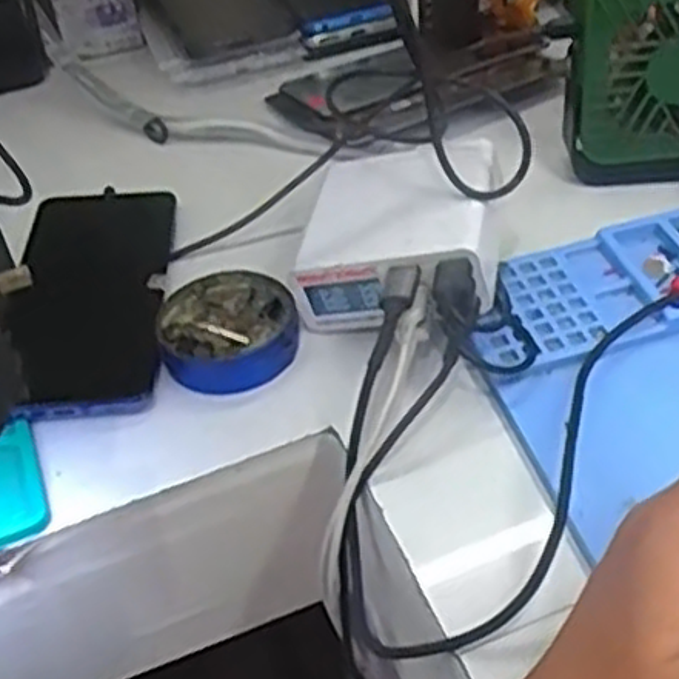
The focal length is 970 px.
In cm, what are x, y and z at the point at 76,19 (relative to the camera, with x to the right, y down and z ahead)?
(-17.8, -21.7, 66.0)

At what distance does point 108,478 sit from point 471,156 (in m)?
0.22

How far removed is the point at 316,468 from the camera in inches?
16.40

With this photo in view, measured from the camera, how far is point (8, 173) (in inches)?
14.18

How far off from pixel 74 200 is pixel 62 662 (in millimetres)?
236

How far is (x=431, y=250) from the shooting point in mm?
409

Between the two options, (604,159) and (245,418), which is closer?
(245,418)

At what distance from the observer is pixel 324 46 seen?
25.42 inches

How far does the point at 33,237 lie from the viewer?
1.678 feet

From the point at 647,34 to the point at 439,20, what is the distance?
0.716 ft

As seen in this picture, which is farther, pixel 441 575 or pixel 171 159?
pixel 171 159

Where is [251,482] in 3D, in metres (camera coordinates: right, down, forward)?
(-0.036, 0.059, 0.403)

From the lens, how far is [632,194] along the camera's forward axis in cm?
54.0

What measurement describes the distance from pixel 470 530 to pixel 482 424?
44 millimetres

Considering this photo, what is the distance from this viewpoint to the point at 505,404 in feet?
1.30

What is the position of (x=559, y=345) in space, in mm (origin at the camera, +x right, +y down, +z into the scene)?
(94, 3, 411)

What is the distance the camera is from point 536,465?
0.38 meters

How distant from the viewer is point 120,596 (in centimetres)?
41.8

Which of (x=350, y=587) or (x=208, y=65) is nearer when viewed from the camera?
(x=350, y=587)

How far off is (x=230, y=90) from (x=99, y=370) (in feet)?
0.67

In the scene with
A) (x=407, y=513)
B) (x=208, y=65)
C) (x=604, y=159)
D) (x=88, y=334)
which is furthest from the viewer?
(x=208, y=65)

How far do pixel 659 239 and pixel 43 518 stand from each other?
11.83 inches

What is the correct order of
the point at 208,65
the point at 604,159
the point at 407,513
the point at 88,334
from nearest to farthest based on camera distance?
1. the point at 407,513
2. the point at 604,159
3. the point at 88,334
4. the point at 208,65
